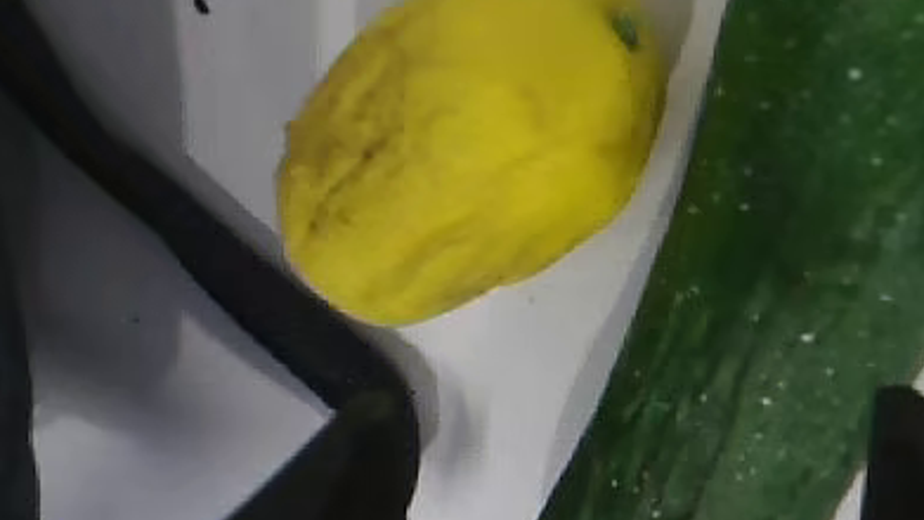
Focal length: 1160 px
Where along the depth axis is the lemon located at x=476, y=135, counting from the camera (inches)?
7.7 in
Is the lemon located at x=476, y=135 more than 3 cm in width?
yes
